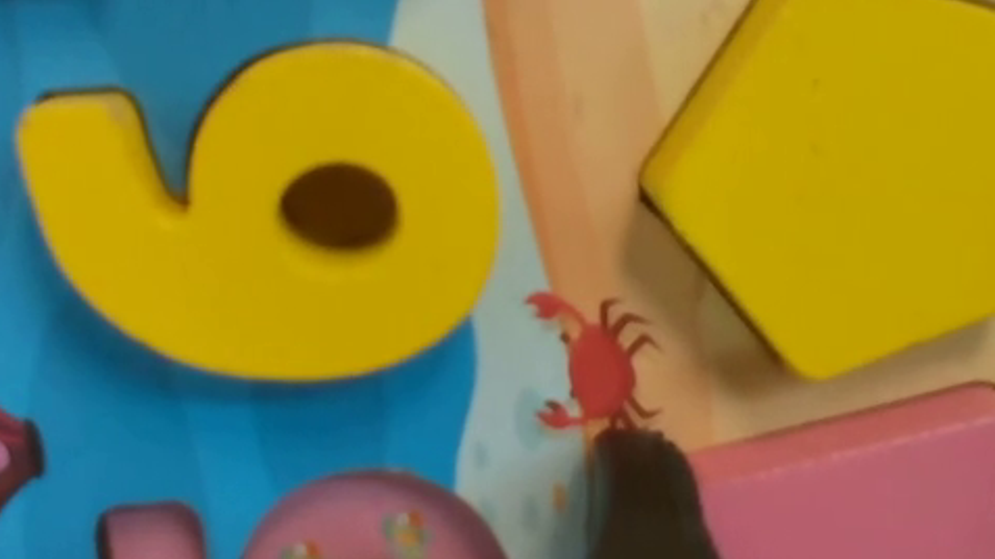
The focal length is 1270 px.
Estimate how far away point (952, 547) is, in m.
0.116
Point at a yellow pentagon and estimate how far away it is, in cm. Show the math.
Location: (870, 163)
Edge pixels: (765, 342), (991, 6)
Apparent size = sqrt((991 - 765)^2 + (342 - 6)^2) = 405 px
Actual size ≈ 3.3 cm
Distance from the camera = focal length * actual size / apparent size = 1270 * 3.3 / 405 = 10.3 cm
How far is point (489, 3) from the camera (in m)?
0.109
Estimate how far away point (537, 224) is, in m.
0.114
